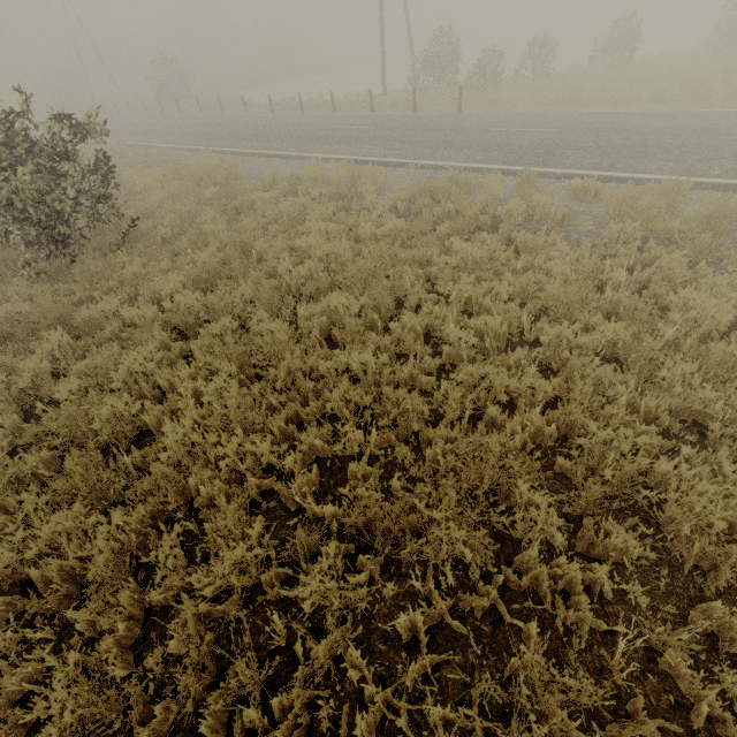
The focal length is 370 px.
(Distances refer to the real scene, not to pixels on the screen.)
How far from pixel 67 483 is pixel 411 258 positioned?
231 inches

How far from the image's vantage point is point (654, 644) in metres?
2.60

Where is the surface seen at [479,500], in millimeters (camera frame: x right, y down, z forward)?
(1007, 1194, 3338)

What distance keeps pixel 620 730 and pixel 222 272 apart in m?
7.42

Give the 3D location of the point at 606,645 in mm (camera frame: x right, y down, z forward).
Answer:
(1756, 2045, 2721)

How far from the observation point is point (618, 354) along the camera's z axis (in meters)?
4.81

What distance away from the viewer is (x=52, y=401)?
543 cm

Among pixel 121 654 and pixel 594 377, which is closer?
pixel 121 654

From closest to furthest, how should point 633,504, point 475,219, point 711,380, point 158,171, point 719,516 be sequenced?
point 719,516, point 633,504, point 711,380, point 475,219, point 158,171

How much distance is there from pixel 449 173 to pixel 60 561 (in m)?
11.6

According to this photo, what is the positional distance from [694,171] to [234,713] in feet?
40.1

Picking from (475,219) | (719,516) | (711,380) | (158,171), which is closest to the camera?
(719,516)

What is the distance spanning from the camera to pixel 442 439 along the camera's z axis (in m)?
3.92

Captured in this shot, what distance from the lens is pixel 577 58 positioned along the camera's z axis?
3331 cm

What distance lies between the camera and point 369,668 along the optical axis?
277 centimetres

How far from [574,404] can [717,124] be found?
12402 millimetres

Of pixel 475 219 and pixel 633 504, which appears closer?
pixel 633 504

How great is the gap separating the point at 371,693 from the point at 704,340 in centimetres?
562

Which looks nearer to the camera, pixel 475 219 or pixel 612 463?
pixel 612 463

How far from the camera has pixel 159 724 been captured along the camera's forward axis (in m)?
2.53

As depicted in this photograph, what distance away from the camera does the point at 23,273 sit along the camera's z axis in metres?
7.96
